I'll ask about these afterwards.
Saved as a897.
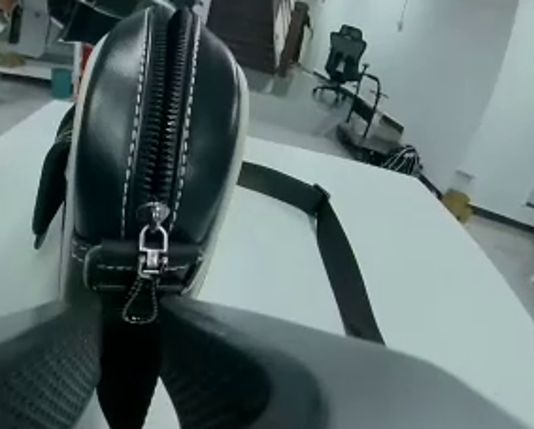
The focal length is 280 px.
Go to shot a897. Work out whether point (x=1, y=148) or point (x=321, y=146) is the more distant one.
point (x=321, y=146)
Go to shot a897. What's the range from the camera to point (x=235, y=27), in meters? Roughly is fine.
4.6
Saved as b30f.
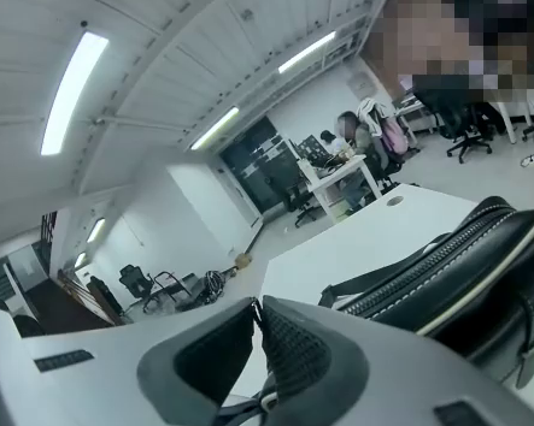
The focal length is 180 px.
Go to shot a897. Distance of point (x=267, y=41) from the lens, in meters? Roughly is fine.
4.8
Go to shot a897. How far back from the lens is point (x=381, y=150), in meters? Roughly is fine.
3.1
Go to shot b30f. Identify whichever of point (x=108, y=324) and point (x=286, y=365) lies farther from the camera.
point (x=108, y=324)
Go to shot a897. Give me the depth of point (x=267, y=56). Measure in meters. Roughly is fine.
4.9
